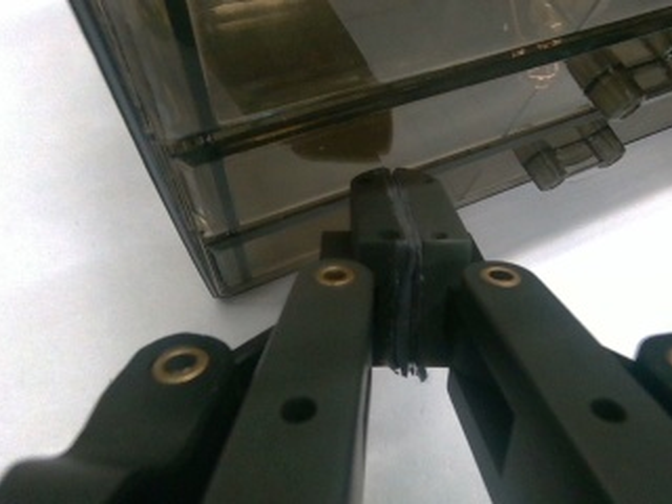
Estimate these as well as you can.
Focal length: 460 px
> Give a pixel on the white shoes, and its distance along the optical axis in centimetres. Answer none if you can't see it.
none
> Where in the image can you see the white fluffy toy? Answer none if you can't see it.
none
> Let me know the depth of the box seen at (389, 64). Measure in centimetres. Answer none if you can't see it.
7.2 cm
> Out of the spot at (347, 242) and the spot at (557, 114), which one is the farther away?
the spot at (557, 114)
